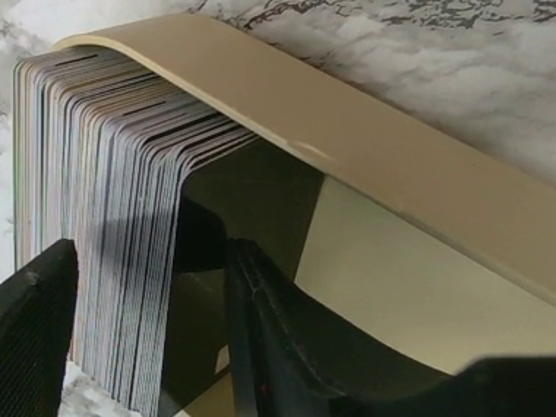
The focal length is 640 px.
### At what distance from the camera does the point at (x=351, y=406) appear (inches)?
1.9 in

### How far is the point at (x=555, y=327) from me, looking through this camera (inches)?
6.4 in

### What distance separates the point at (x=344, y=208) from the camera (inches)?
7.0 in

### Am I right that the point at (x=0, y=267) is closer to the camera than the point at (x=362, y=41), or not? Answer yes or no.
no

